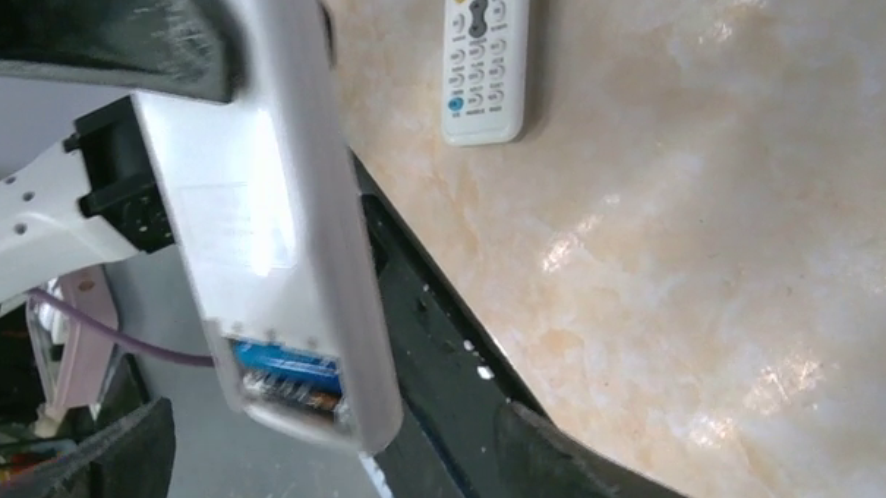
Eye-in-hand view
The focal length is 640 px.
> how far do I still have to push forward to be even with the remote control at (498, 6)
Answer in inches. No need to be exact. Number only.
9
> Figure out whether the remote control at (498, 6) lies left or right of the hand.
right
